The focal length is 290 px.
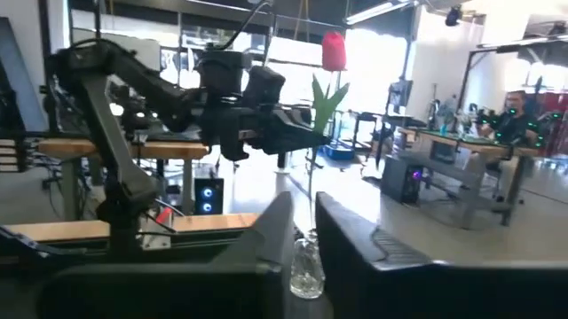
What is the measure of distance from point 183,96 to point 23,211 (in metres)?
2.72

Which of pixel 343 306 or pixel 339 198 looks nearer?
pixel 343 306

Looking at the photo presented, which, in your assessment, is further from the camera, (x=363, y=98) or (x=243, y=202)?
(x=363, y=98)

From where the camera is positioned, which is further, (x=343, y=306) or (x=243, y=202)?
(x=243, y=202)

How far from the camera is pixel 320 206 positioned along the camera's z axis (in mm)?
92

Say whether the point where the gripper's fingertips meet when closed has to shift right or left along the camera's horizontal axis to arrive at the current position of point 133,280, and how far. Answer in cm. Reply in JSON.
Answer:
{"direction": "left", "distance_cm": 2.8}

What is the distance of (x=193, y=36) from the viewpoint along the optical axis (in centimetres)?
444.3

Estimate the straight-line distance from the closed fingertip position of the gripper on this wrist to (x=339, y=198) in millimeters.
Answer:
3383

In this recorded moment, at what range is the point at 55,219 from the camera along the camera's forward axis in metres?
2.21

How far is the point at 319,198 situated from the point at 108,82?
586 millimetres

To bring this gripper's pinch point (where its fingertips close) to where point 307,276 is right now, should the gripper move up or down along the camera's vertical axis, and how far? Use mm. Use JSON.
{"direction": "down", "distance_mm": 192}

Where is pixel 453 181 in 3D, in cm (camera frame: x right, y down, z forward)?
(201.6, 28.9, 337.4)

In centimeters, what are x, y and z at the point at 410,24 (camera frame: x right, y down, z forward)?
(210.6, -217.9, 471.9)

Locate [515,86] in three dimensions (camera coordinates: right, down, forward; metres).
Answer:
(2.919, -0.882, 3.584)

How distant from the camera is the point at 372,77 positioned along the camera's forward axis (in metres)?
4.88

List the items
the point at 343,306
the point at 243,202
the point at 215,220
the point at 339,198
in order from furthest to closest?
the point at 339,198 → the point at 243,202 → the point at 215,220 → the point at 343,306

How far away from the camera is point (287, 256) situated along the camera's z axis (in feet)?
0.24

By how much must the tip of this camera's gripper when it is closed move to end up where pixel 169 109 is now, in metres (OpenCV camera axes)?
(-0.189, -0.093, 0.344)

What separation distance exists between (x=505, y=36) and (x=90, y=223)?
19.325 feet

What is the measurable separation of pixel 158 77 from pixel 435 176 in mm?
3753

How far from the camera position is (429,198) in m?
3.54

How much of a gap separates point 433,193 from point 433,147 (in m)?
0.62

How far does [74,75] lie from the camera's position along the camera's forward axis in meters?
0.50

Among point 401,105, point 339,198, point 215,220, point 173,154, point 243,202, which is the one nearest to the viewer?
point 215,220

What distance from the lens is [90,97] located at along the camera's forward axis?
19.92 inches

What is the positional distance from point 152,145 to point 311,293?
125.6 centimetres

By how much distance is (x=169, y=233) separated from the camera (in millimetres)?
611
